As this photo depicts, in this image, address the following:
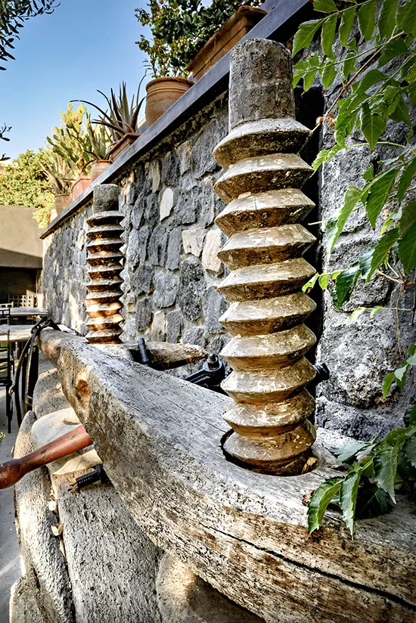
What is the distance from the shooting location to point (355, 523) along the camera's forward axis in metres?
0.41

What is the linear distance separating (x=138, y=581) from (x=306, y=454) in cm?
37

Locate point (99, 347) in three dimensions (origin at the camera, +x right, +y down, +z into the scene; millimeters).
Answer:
(-403, 133, 1504)

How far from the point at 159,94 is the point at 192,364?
1758mm

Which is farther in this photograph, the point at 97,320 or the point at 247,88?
the point at 97,320

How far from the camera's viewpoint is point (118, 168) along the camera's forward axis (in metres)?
3.29

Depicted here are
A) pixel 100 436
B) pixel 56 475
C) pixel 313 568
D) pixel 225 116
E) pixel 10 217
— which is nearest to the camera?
pixel 313 568

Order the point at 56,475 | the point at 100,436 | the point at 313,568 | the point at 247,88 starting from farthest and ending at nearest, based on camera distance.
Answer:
1. the point at 56,475
2. the point at 100,436
3. the point at 247,88
4. the point at 313,568

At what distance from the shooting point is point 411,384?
3.41 feet

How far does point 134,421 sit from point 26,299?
374 inches

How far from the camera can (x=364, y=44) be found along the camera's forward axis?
1.18 meters

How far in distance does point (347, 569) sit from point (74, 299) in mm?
5097

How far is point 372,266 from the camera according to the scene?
0.56 metres

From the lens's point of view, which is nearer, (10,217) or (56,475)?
(56,475)

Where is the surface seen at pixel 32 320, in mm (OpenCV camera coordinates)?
(-3100, 167, 7172)

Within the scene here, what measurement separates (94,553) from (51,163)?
744 centimetres

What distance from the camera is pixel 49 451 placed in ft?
3.32

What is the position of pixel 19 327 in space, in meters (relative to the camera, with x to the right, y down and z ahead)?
(-1.97, 0.17, 4.23)

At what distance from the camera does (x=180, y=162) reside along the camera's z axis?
2453 mm

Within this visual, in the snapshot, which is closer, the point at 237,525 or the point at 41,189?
the point at 237,525

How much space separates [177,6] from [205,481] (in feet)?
10.4

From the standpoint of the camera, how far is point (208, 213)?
7.05 ft

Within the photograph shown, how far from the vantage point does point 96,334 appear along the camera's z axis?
5.40 ft
